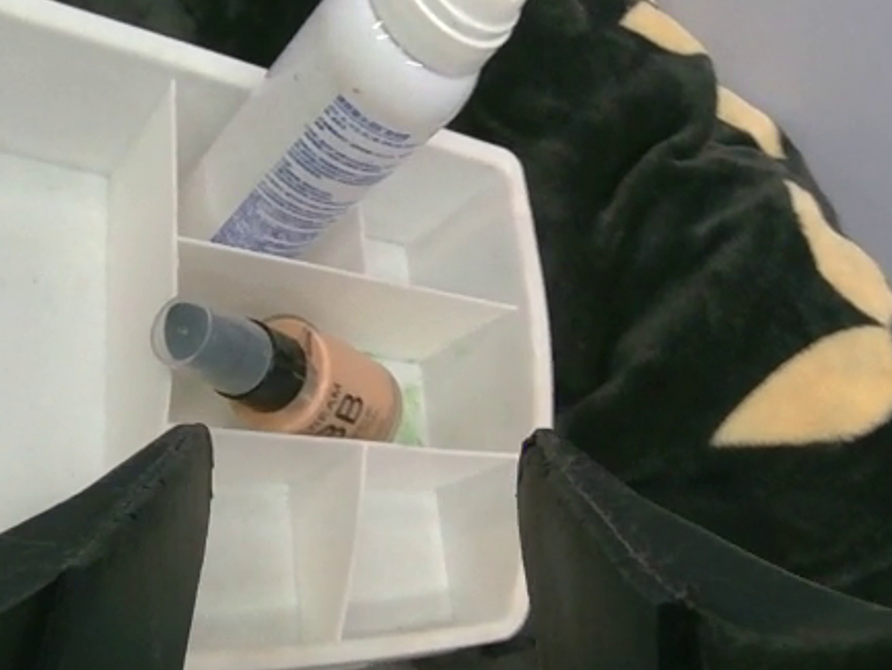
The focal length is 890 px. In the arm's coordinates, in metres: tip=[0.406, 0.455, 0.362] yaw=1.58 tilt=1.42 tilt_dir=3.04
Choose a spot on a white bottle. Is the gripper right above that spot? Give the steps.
White bottle: at (371, 79)
Spot straight below the gripper: (91, 600)
Error right in the image ≈ 0.009 m
Error up in the image ≈ 0.097 m
Image right, in the arm's axes = (cos(yaw), sin(yaw)) = (cos(1.58), sin(1.58)) = (-0.009, 1.000)
Image up, in the arm's axes = (-sin(yaw), cos(yaw)) = (-1.000, -0.009)
Move = error right * image right + error up * image up = 0.009 * (-0.009, 1.000) + 0.097 * (-1.000, -0.009) = (-0.097, 0.008) m
Goal = tip + move = (0.406, 0.455) + (-0.097, 0.008) = (0.309, 0.463) m
Length of the move = sqrt((-0.097)^2 + 0.008^2) = 0.097 m
Lined up (within 0.02 m)? 0.097 >= 0.02, so no
